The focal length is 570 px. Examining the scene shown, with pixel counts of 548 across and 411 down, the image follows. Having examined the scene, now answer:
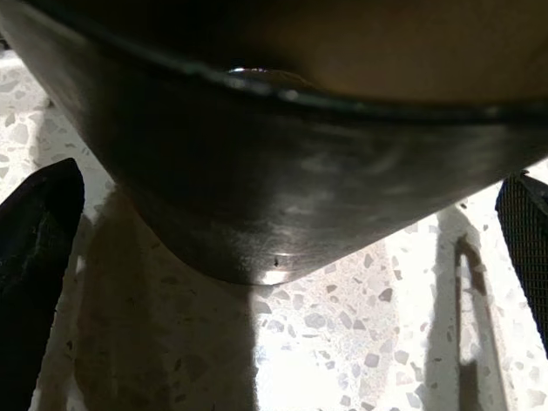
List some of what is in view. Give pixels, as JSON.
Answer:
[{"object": "cup", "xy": [254, 179]}]

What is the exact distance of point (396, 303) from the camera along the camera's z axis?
0.142 meters

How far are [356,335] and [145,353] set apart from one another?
0.051 m

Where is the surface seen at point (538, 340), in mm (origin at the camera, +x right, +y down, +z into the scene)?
(66, 34, 143)

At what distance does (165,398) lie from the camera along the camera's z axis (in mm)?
128

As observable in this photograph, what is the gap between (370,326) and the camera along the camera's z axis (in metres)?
0.139

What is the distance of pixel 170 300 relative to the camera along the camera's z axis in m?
0.135

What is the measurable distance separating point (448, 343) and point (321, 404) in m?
0.035

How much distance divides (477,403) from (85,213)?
4.21 inches

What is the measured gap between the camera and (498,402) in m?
0.137

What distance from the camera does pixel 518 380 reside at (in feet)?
0.458

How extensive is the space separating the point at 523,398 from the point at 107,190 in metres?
0.115

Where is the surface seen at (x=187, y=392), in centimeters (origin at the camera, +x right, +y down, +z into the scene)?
(-2.0, 4.4, 12.9)

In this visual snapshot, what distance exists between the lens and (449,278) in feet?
0.477

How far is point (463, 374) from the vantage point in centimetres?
13.8
